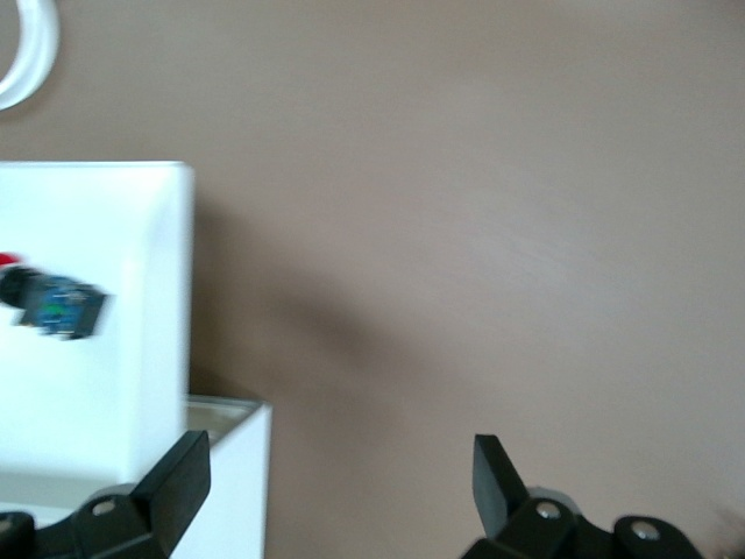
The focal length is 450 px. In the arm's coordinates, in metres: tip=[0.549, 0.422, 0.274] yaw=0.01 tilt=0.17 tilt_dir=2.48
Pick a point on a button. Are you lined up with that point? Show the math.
Button: pixel (8, 259)
Going straight down, the gripper lands at: (399, 338)
Gap right in the picture ≈ -0.283 m
Gap up in the picture ≈ 0.078 m
Picture right, in the arm's axes = (cos(yaw), sin(yaw)) = (cos(0.01), sin(0.01)) = (1.000, 0.010)
Picture up, in the arm's axes = (-sin(yaw), cos(yaw)) = (-0.010, 1.000)
Move = gap right × picture right + gap up × picture up = -0.283 × (1.000, 0.010) + 0.078 × (-0.010, 1.000) = (-0.284, 0.075) m
Target = tip + move = (0.549, 0.422) + (-0.284, 0.075) = (0.265, 0.497) m
Length of the move = √((-0.284)² + 0.075²) = 0.294 m
Lined up (within 0.02 m)? 0.294 ≥ 0.02, so no
